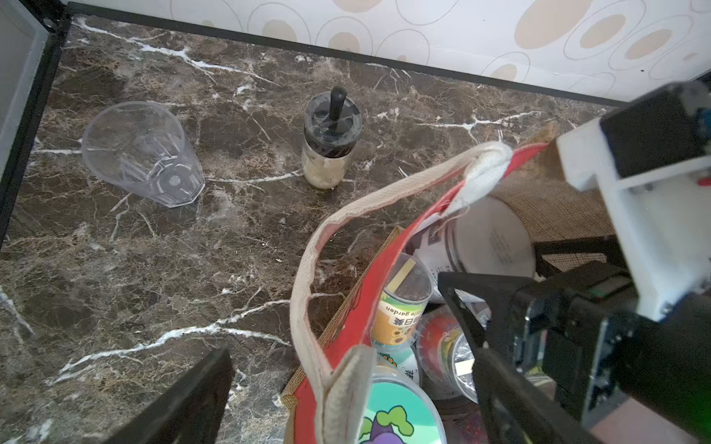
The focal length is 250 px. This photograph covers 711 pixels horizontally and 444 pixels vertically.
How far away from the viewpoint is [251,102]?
1.204ft

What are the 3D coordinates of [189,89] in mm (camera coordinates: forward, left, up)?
(352, 231, 175)

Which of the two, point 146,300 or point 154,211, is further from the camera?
point 154,211

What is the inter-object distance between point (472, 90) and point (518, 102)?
104 millimetres

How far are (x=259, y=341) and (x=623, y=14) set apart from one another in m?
0.74

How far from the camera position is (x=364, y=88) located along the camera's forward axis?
1.369ft

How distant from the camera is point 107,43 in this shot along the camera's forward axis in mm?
343

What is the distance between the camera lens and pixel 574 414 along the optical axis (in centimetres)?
11.8

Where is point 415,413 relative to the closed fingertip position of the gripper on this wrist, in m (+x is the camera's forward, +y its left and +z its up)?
(0.055, -0.038, -0.058)

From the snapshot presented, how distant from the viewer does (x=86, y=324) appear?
0.27 metres

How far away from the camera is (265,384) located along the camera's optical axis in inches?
11.27

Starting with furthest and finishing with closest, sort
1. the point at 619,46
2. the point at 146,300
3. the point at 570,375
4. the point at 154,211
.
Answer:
the point at 619,46, the point at 154,211, the point at 146,300, the point at 570,375

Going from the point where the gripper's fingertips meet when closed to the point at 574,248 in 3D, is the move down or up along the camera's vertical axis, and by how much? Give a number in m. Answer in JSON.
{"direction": "up", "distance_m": 0.031}

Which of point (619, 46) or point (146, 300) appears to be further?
point (619, 46)

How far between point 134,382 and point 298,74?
428 mm

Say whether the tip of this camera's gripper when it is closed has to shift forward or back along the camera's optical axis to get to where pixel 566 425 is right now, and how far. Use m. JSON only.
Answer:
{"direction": "back", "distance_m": 0.034}

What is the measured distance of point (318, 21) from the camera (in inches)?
16.06

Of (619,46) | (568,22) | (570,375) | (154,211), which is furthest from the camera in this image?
(619,46)

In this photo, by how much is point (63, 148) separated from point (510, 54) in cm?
71.3

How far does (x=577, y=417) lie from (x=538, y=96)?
57.5 cm

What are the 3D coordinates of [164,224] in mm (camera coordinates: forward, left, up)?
(304, 230, -2)

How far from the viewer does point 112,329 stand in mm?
268

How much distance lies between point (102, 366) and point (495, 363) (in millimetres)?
369

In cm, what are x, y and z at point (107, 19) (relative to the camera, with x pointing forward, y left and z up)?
(35.2, 34.7, 26.9)

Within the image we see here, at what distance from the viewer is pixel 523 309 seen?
11.7 cm

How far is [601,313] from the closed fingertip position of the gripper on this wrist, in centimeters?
10.8

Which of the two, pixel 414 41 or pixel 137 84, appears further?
pixel 414 41
